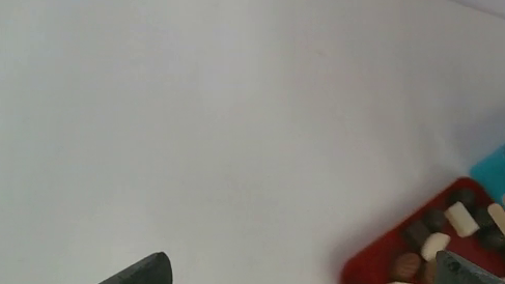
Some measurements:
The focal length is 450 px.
From where the picture was taken, the shallow red tray at [366, 268] is about 445 millimeters away.
In camera coordinates, the chocolate at [405, 265] has a depth of 447 millimeters.
Aligning the TCP with the shallow red tray at [366, 268] requires a shift to the right.
The side offset from the fingertips to the chocolate at [405, 265] works out to 102 millimeters right.
